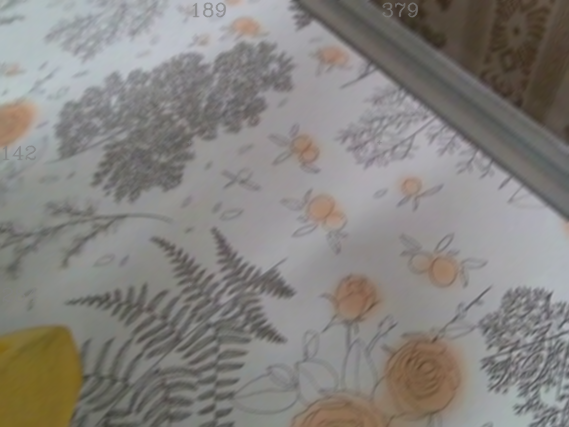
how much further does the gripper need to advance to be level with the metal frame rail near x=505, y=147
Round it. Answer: About 17 cm along the axis.
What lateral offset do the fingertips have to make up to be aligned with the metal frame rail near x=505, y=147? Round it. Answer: Something like 9 cm to the right.
